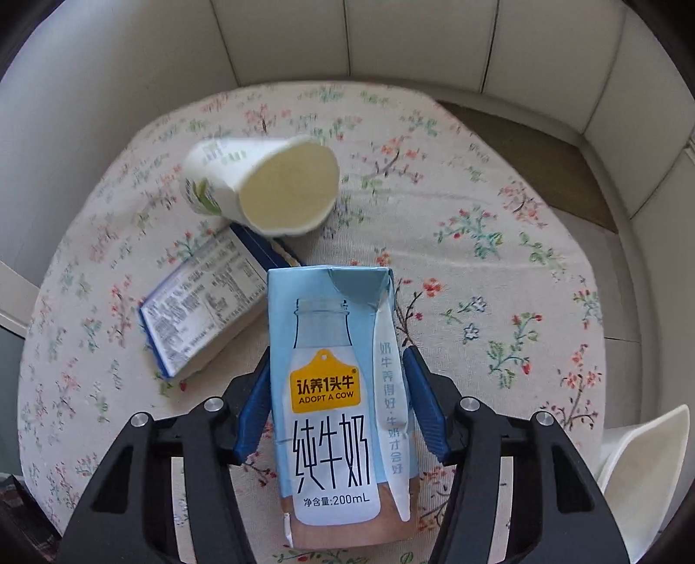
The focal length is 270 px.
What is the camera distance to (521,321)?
0.439 feet

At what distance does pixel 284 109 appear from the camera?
0.739 feet

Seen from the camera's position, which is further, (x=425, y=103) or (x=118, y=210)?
(x=425, y=103)

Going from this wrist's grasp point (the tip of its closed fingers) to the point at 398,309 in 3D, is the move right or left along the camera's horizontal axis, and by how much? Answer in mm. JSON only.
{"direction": "right", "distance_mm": 30}

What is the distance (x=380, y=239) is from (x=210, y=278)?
10.4 cm

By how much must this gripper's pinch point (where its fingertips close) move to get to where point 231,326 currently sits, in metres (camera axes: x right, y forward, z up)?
(-0.058, 0.000, 0.016)

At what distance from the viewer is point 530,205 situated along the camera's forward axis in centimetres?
17.7

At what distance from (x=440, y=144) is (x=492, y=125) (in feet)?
2.160

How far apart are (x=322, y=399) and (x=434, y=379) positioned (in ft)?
0.135

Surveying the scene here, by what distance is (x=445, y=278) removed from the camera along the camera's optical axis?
14.9 cm

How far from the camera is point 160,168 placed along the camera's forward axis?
21.1 centimetres

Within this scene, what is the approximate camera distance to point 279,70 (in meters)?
0.638

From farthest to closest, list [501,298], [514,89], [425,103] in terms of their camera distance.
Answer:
[514,89], [425,103], [501,298]

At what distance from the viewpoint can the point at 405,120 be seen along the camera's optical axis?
0.213 meters

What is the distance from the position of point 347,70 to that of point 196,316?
2.742ft

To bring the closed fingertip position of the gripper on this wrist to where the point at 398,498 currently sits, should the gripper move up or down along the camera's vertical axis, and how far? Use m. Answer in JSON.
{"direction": "down", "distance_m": 0.042}

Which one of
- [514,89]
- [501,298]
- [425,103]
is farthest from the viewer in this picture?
[514,89]

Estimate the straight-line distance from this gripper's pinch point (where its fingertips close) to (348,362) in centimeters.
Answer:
3.4

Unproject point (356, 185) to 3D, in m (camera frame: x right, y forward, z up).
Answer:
(0.010, 0.179, 0.072)

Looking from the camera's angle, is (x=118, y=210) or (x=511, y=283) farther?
(x=118, y=210)

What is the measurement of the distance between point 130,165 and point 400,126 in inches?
12.90

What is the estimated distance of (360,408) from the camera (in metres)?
0.092

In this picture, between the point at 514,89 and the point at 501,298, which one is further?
the point at 514,89

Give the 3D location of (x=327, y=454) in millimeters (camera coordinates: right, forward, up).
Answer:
(-5, 84, -61)

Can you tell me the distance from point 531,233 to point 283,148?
7.02 inches

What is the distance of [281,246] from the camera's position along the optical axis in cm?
16.4

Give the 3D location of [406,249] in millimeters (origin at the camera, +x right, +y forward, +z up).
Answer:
(39, 159, 23)
